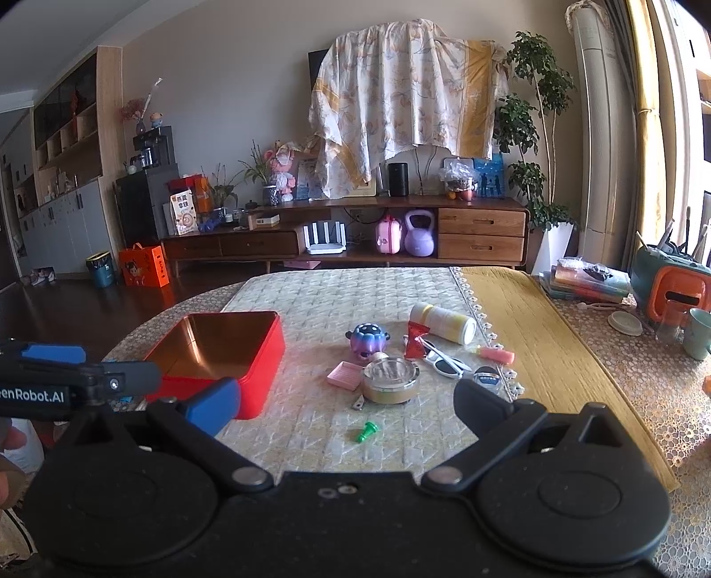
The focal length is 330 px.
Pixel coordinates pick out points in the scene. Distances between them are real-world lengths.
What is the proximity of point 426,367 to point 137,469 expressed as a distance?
0.440m

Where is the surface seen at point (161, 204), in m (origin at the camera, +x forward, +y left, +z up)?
(2.175, 1.440, 0.761)

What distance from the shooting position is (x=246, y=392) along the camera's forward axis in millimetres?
370

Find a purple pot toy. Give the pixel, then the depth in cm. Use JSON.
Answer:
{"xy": [367, 339], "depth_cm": 46.8}

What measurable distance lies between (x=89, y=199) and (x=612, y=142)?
12.936 feet

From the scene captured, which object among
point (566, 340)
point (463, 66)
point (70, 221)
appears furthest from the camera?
point (70, 221)

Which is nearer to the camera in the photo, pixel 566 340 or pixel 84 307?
pixel 566 340

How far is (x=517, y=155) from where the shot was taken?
163.3 centimetres

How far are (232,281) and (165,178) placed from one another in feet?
3.424

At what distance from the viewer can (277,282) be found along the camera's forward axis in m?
0.766

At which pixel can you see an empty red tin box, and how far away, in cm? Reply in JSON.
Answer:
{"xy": [218, 355], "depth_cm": 52.1}

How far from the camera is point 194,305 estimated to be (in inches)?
28.72

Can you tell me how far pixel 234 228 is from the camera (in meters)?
2.087

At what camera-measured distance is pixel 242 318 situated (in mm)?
528

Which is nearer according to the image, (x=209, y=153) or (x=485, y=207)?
(x=485, y=207)

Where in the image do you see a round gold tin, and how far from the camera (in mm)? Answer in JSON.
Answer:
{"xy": [389, 379], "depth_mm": 389}

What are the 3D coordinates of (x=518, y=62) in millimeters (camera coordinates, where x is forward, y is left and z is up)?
(1290, -941, 1332)

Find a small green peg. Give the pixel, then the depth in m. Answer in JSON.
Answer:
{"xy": [367, 431], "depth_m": 0.351}

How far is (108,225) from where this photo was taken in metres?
2.308

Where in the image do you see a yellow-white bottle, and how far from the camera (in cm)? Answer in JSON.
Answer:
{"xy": [441, 323], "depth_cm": 50.3}

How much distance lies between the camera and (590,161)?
1337mm

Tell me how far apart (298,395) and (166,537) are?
402 millimetres

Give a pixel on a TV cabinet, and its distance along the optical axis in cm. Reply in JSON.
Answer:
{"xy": [355, 236], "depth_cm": 218.1}
